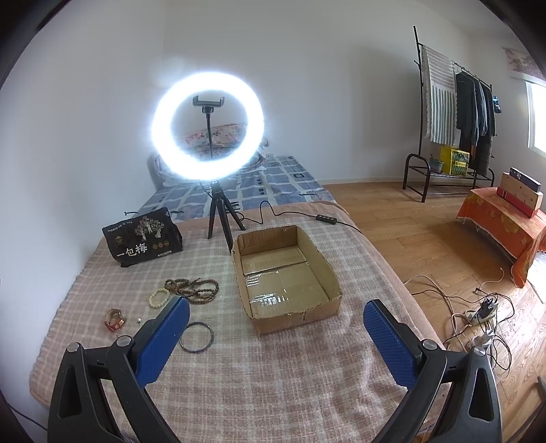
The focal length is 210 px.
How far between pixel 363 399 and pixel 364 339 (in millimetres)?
113

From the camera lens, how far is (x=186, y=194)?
109.1cm

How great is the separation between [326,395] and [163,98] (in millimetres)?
637

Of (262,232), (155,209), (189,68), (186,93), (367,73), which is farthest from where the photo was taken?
(367,73)

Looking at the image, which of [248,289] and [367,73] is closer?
[248,289]

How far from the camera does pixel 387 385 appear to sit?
232mm

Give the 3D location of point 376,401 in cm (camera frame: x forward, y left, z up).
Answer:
(21.5, -15.4, -25.0)

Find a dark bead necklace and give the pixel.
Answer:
(193,288)

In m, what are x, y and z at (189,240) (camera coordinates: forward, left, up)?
(0.649, 0.278, -0.013)

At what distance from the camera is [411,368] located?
2.13 inches

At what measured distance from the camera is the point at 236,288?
45.9 cm

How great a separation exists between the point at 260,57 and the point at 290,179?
45.73 inches

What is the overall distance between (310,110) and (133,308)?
1.828 meters

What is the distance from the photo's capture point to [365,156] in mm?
1819

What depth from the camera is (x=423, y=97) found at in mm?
1186

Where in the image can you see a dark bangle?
(197, 337)

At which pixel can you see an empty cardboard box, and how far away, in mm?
(287, 276), 473 mm

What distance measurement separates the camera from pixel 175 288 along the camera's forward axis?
17.67 inches

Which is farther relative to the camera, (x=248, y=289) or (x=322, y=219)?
(x=322, y=219)

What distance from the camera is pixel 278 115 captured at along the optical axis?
156.4 centimetres
